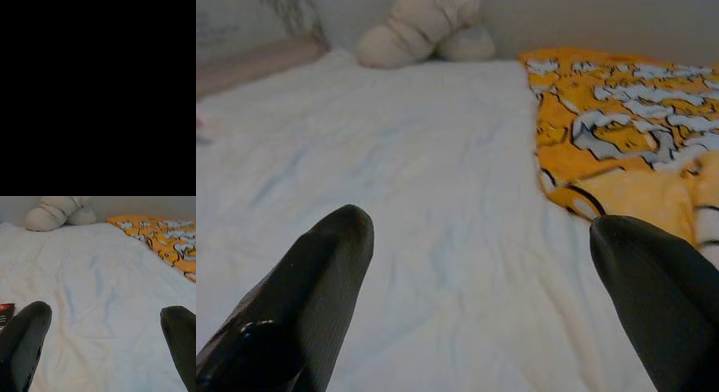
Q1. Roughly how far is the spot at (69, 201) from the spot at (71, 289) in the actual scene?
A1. 0.760 m

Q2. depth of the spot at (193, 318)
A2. 0.080 m

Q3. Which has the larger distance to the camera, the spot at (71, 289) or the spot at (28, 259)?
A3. the spot at (28, 259)

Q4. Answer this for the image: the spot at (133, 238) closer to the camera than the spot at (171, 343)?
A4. no

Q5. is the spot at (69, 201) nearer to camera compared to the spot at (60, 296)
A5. no

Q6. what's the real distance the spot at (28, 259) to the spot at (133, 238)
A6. 0.501 m

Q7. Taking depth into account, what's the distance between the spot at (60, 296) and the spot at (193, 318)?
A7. 0.371 m

